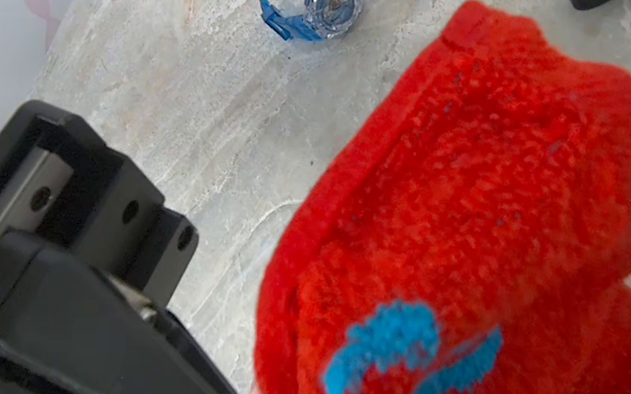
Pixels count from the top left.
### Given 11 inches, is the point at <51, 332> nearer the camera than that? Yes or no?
yes

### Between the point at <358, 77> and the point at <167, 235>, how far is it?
about 7.5 inches

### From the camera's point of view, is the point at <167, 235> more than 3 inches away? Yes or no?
yes

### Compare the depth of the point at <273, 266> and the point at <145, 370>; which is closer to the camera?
the point at <273, 266>

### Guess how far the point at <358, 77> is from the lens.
about 13.0 inches

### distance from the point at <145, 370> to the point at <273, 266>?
about 1.8 inches

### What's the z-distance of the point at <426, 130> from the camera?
about 3.2 inches

